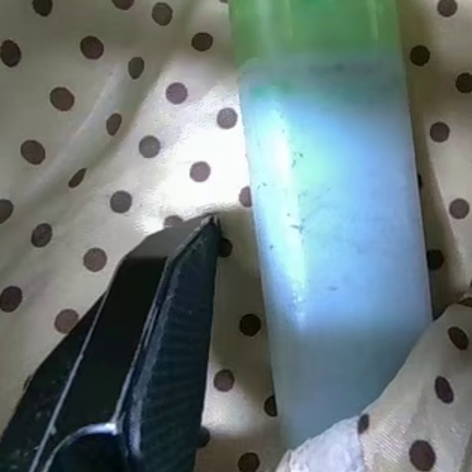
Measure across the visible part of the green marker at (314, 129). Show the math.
Physical size: about 2.6 cm
Endpoints: (245, 138), (409, 118)
Size in pixels = sqrt((409 - 245)^2 + (138 - 118)^2) = 165 px
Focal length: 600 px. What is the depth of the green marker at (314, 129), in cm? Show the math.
Depth = focal length * physical size / size in pixels = 600 * 2.6 / 165 = 9.5 cm
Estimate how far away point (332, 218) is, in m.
0.090
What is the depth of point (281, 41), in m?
0.090
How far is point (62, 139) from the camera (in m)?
0.096
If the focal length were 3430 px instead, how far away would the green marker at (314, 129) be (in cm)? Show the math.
Depth = focal length * physical size / size in pixels = 3430 * 2.6 / 165 = 54.0 cm
